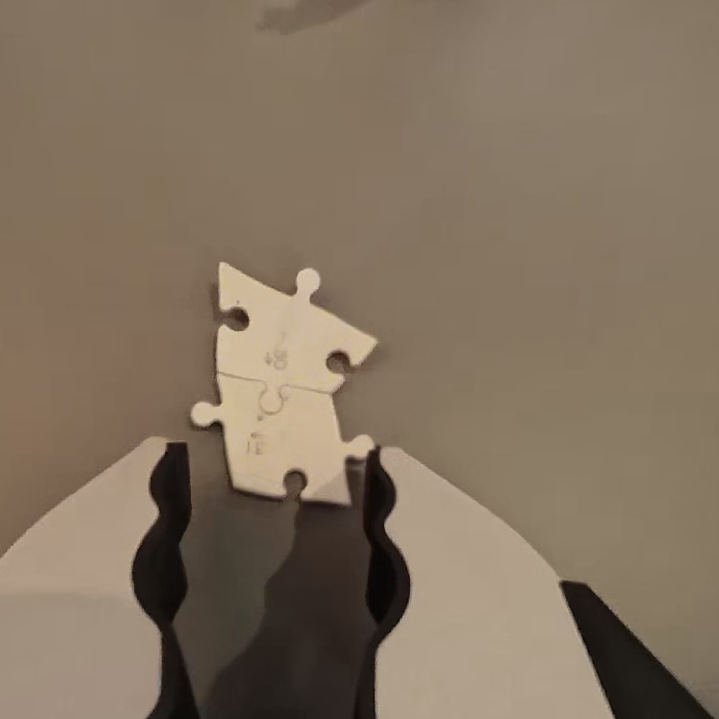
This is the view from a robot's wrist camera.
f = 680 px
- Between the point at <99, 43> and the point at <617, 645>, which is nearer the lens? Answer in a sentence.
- The closer one is the point at <617, 645>.
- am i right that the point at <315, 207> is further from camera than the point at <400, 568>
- yep
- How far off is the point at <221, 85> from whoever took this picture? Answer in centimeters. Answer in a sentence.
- Its depth is about 19.1 cm.
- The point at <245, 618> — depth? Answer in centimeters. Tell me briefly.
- Roughly 13.9 cm from the viewpoint.
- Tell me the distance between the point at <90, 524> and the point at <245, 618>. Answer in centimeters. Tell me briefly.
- 5.8 cm or so.
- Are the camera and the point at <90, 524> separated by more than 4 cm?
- yep
